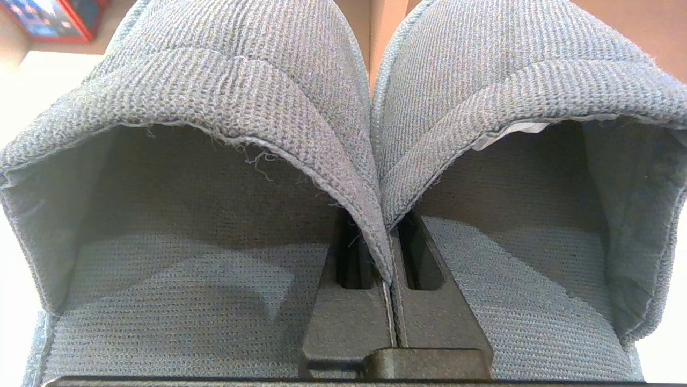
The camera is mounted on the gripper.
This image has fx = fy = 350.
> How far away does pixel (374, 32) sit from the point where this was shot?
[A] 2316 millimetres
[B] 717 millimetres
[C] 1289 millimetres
B
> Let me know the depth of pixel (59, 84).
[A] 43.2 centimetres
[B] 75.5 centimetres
B
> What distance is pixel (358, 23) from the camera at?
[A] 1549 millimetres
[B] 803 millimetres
B
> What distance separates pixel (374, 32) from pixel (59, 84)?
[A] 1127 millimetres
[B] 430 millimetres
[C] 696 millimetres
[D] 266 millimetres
C
